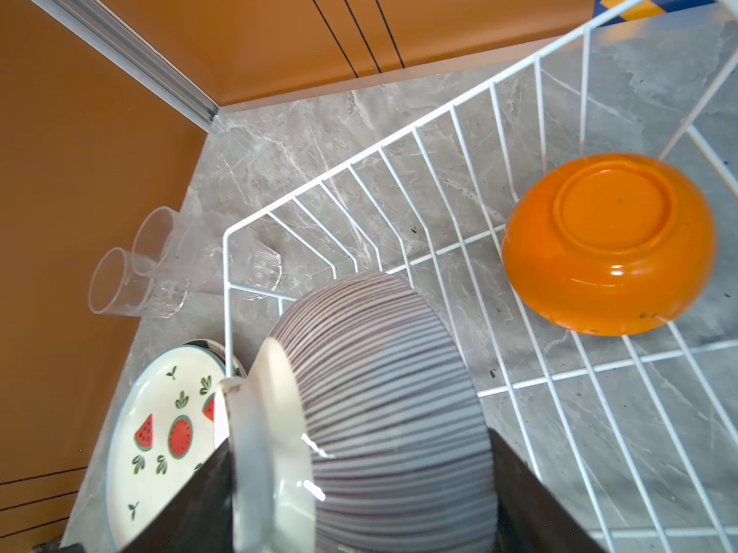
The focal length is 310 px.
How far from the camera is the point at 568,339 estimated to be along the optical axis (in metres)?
0.23

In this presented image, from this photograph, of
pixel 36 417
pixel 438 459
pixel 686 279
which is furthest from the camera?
pixel 36 417

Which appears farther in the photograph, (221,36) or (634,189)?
(221,36)

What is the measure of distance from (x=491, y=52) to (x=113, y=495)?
0.63m

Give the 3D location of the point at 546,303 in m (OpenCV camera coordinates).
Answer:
(0.119, 0.017, 0.211)

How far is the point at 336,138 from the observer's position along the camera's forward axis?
400mm

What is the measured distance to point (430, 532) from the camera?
72 mm

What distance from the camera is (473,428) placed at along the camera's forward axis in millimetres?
80

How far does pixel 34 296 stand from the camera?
17.02 inches

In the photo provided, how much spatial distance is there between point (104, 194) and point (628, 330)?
0.67 m

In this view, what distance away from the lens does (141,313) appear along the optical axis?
43.0 centimetres

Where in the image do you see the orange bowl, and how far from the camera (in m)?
(611, 249), 0.171 m

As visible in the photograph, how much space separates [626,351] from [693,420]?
46 mm

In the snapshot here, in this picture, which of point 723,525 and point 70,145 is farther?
point 70,145

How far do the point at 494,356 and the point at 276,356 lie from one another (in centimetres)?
20.9

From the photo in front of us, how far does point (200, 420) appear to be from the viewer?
1.116 feet

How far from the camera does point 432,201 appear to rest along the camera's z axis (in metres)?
0.31

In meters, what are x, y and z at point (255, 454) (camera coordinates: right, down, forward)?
(-0.030, 0.044, 0.082)
